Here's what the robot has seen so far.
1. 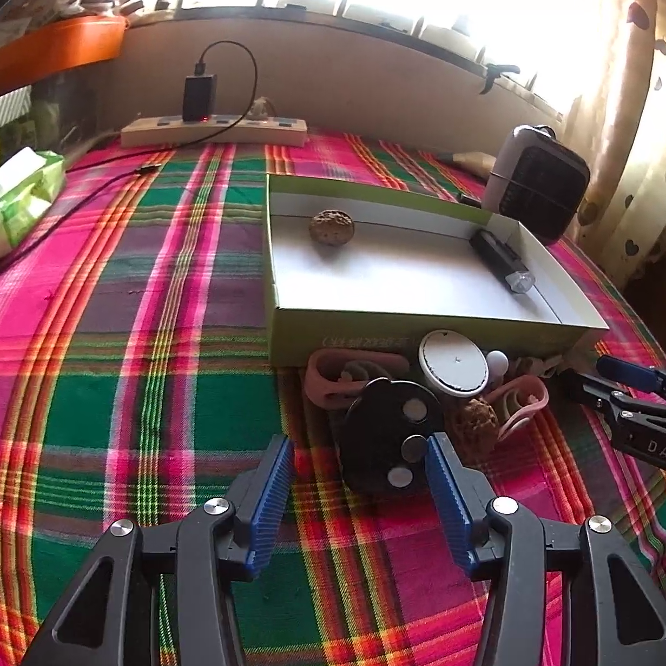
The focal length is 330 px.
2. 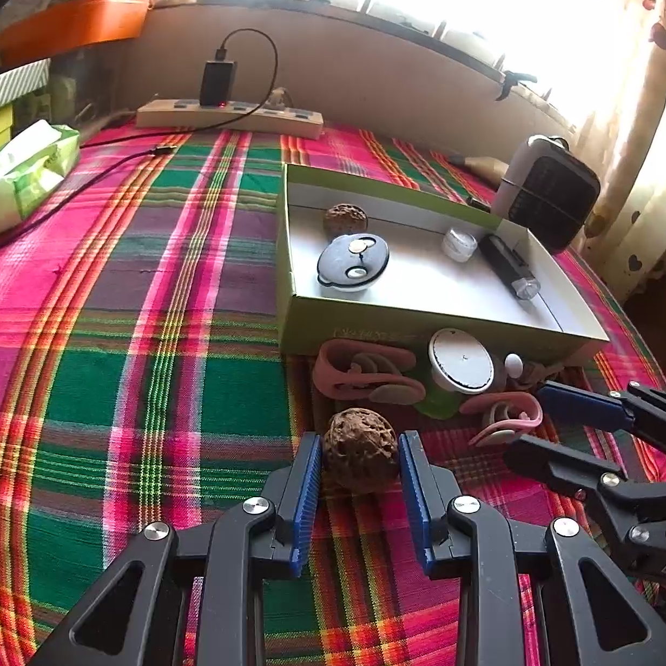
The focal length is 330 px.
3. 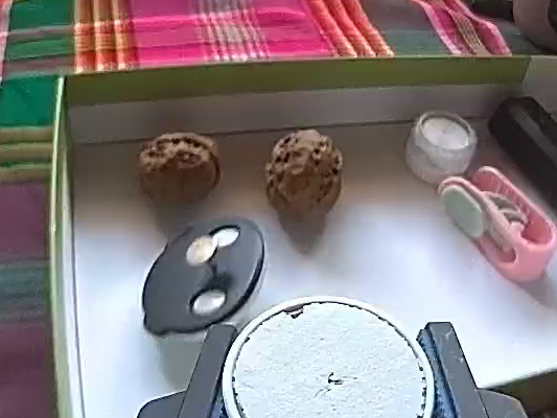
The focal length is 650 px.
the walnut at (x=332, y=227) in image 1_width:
3.0 cm
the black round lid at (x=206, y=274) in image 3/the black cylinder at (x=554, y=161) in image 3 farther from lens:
the black cylinder
